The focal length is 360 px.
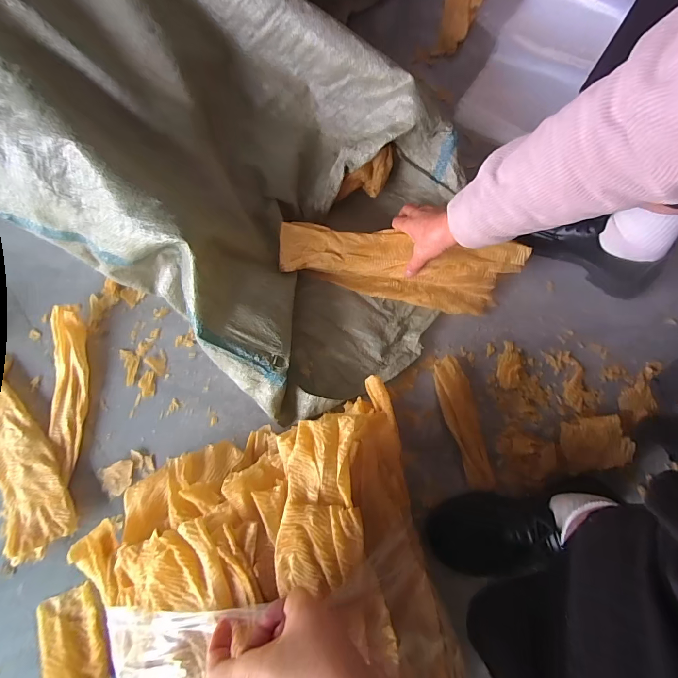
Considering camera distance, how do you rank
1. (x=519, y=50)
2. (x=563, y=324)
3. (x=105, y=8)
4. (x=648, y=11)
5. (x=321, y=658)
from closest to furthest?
(x=321, y=658) → (x=648, y=11) → (x=105, y=8) → (x=563, y=324) → (x=519, y=50)

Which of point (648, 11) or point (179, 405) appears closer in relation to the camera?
point (648, 11)

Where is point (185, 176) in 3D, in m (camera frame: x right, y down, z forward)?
(-0.200, -0.214, 0.478)

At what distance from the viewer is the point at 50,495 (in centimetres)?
51.1

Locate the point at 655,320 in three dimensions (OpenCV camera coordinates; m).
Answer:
(0.517, -0.031, 0.565)

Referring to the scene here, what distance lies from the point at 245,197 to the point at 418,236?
10.20 inches

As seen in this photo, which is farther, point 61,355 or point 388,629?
point 61,355

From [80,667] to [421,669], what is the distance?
417 mm

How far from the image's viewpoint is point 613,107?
24.0 centimetres

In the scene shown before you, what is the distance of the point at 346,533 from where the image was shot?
33.9 centimetres

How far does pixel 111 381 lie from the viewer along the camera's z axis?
0.56 metres

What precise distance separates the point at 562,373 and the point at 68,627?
2.447 ft

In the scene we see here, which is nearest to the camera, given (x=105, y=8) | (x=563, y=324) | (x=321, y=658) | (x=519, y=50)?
(x=321, y=658)

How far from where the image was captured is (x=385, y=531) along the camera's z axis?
37.1cm

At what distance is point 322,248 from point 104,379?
0.38 meters

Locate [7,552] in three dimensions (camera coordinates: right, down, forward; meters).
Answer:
(-0.412, 0.264, 0.491)

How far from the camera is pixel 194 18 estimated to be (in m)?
0.48

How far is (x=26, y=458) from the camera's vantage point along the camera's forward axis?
525 millimetres

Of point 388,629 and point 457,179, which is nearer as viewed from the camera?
point 388,629

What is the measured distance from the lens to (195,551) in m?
0.34

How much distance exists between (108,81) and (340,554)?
57.5 centimetres

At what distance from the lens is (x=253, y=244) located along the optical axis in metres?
0.54

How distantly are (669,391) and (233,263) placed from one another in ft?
1.60
